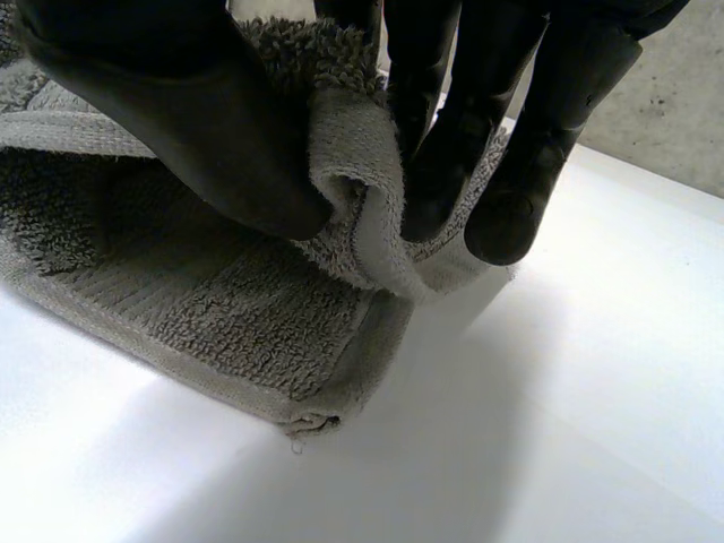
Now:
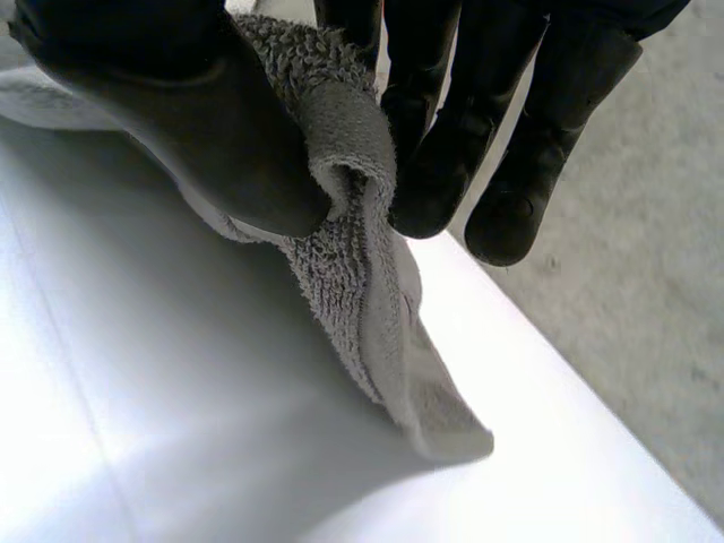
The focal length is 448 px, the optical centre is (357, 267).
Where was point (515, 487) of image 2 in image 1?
out of view
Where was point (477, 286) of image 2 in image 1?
[588, 157]
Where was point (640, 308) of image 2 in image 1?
out of view
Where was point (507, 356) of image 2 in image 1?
[666, 202]
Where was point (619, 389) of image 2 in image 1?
out of view
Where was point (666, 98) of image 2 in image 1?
out of view
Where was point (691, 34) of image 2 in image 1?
out of view
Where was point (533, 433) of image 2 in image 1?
out of view
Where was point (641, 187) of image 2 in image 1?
out of view
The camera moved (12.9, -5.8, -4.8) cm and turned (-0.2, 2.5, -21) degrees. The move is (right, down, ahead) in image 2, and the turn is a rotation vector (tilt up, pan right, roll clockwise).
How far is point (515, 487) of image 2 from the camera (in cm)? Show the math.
In image 1: out of view, so can't triangulate
Estimated depth ≈ 36.7 cm
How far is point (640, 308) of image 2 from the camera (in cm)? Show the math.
In image 1: out of view, so can't triangulate
Estimated depth ≈ 53.6 cm
